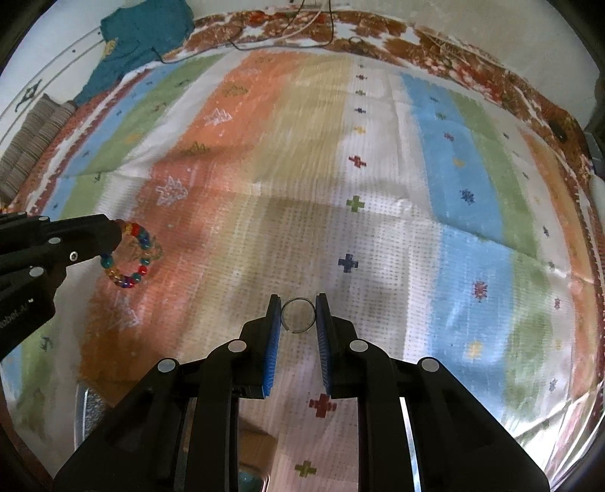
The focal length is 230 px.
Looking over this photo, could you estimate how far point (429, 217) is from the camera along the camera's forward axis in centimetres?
19.8

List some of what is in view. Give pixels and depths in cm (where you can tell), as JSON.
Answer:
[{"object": "cloth", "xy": [378, 226], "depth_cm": 19.9}, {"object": "thin silver ring", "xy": [298, 315]}, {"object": "striped cushion", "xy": [30, 136]}]

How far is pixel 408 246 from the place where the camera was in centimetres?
19.3

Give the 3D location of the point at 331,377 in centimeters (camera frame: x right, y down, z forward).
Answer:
(1.0, 4.4, 7.0)

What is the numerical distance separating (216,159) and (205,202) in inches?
2.21

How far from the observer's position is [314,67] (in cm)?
33.2

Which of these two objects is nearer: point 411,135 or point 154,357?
point 154,357

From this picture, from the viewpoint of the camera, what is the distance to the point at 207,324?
6.64 inches

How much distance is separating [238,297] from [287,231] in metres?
0.07

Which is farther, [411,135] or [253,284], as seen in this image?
[411,135]

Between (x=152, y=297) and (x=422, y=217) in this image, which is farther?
(x=422, y=217)

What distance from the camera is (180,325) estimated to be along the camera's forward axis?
0.17m

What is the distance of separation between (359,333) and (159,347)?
165 mm

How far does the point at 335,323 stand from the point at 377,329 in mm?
86

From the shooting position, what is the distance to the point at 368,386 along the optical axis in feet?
0.19

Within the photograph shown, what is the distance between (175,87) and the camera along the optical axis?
318 mm

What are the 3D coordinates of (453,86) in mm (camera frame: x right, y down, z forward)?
(359, -379, 361)

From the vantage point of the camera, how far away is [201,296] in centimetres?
17.8
